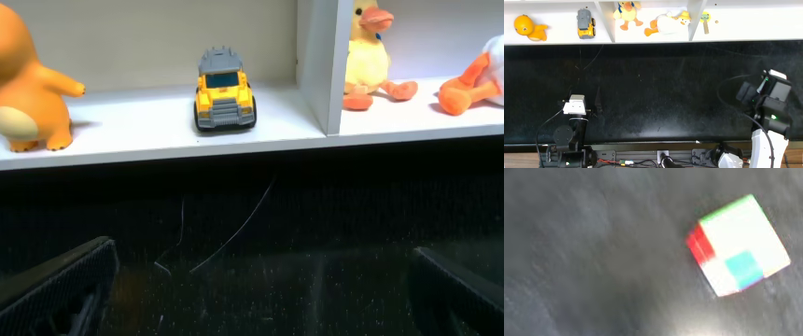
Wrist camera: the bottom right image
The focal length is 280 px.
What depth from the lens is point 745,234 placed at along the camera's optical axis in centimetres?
21.2

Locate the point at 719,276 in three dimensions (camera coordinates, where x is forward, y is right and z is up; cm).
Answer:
(22.5, 5.4, -2.0)

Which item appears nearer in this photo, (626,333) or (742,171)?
(626,333)

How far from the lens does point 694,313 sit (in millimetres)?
244

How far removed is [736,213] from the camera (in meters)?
0.216

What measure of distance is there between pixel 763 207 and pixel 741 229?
0.080m

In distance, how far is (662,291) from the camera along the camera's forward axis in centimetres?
24.7

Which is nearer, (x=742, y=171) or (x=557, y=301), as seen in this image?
(x=557, y=301)

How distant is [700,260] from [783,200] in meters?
0.113

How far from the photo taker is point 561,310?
235 mm

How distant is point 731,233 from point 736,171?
100 millimetres

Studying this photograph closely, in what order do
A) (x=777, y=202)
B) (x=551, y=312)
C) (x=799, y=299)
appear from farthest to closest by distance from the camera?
1. (x=777, y=202)
2. (x=799, y=299)
3. (x=551, y=312)

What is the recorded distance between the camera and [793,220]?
27.5cm

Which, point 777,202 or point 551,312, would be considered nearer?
point 551,312

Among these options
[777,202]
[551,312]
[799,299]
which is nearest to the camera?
[551,312]

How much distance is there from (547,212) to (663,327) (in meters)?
0.144

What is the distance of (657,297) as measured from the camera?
245 millimetres

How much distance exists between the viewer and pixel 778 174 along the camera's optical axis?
286 mm

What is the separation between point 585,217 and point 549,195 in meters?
0.038

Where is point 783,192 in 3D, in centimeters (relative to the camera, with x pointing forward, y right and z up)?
(28.1, 13.2, 6.1)

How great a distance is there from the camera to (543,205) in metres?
0.256

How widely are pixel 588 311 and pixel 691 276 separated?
3.76 inches

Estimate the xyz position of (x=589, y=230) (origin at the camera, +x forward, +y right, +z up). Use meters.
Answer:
(0.255, -0.057, 0.019)
